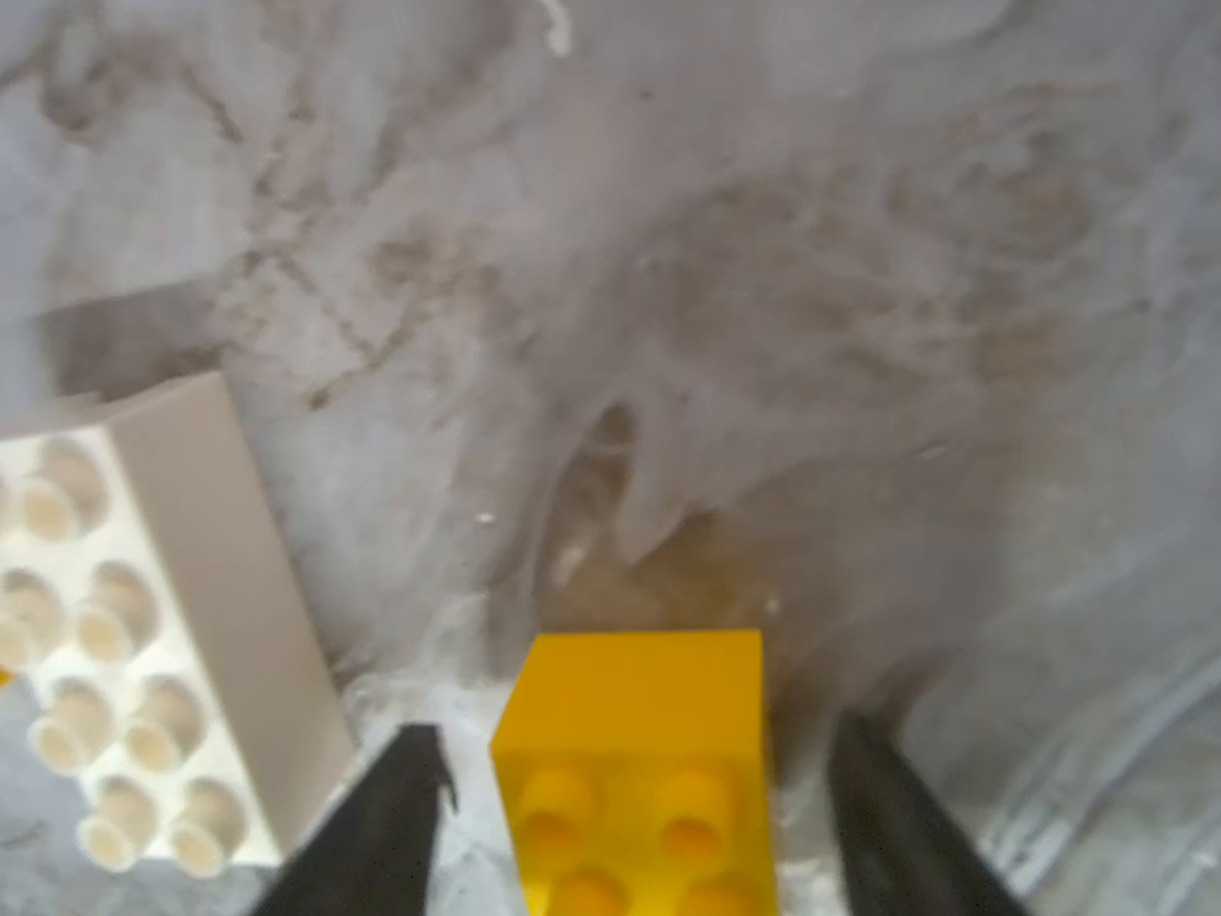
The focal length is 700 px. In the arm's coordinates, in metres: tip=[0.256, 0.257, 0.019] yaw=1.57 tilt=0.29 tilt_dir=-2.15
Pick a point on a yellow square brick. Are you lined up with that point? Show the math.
Yellow square brick: at (636, 833)
Going straight down, the gripper lands at: (646, 759)
Error right in the picture: about 0.002 m
Error up in the picture: about 0.002 m
Picture right, in the arm's axes = (cos(yaw), sin(yaw)) = (cos(1.57), sin(1.57)) = (0.001, 1.000)
Picture up, in the arm's axes = (-sin(yaw), cos(yaw)) = (-1.000, 0.001)
Move = error right * picture right + error up * picture up = 0.002 * (0.001, 1.000) + 0.002 * (-1.000, 0.001) = (-0.002, 0.002) m
Target = tip + move = (0.256, 0.257) + (-0.002, 0.002) = (0.254, 0.259) m
Distance to move = sqrt((-0.002)^2 + 0.002^2) = 0.003 m
Lined up (within 0.02 m)? 0.003 < 0.02, so yes
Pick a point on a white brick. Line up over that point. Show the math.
White brick: at (143, 659)
Going straight down, the gripper lands at: (646, 759)
Error right in the picture: about -0.065 m
Error up in the picture: about 0.013 m
Picture right, in the arm's axes = (cos(yaw), sin(yaw)) = (cos(1.57), sin(1.57)) = (0.001, 1.000)
Picture up, in the arm's axes = (-sin(yaw), cos(yaw)) = (-1.000, 0.001)
Move = error right * picture right + error up * picture up = -0.065 * (0.001, 1.000) + 0.013 * (-1.000, 0.001) = (-0.013, -0.065) m
Target = tip + move = (0.256, 0.257) + (-0.013, -0.065) = (0.243, 0.192) m
Distance to move = sqrt((-0.013)^2 + (-0.065)^2) = 0.066 m
Lined up to begin with (within 0.02 m)? 0.066 >= 0.02, so no
